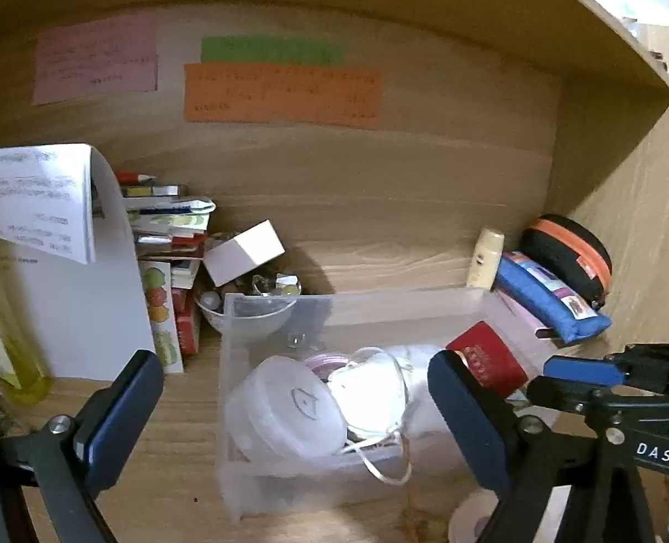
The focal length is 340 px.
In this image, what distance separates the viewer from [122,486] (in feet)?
0.543

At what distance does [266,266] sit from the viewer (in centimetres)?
34.7

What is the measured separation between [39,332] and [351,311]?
290 mm

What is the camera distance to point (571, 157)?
1.328 feet

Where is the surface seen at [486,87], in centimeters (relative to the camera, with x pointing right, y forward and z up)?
(20.7, 36.4, 23.6)

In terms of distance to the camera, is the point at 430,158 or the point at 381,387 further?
the point at 430,158

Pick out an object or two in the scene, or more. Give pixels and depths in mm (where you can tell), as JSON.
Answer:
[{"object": "counter", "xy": [186, 509], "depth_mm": 166}, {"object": "clear bin", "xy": [351, 300]}]

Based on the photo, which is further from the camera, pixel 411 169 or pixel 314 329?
pixel 411 169

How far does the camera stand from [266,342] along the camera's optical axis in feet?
0.996

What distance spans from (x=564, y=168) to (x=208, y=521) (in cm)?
60.1

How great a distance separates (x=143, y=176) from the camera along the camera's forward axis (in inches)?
11.16

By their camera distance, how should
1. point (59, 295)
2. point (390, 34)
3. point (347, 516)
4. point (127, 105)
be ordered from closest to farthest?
point (347, 516) → point (59, 295) → point (127, 105) → point (390, 34)

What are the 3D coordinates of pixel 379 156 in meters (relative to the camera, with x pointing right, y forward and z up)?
(0.053, 0.371, 0.131)

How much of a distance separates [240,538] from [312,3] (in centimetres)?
45.2

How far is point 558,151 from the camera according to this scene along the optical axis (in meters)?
0.428

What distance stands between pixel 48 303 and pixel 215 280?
0.157 metres

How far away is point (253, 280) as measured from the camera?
12.08 inches

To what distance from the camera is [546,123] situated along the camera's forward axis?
41.2 cm
